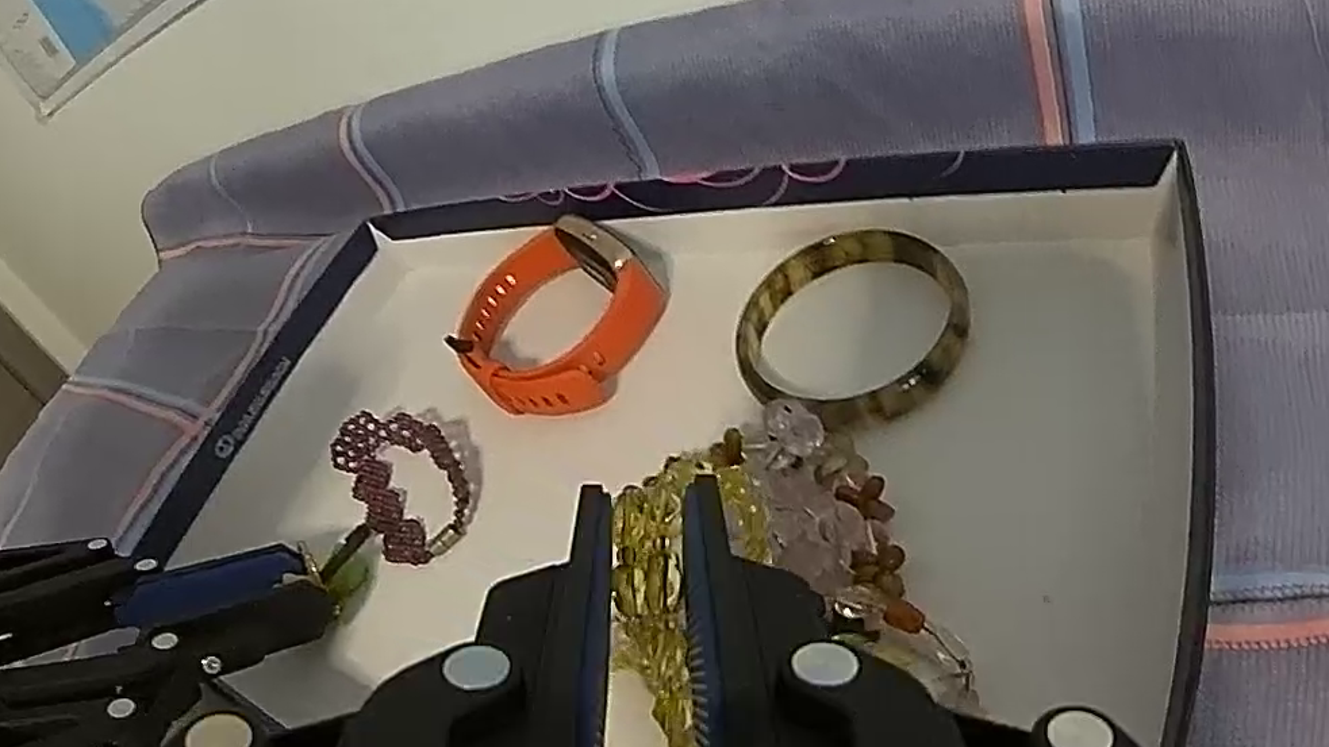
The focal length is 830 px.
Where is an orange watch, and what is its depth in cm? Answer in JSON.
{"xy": [565, 385], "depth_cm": 22.7}
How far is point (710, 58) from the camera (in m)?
0.292
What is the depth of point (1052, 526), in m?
0.152
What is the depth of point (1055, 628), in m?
0.137
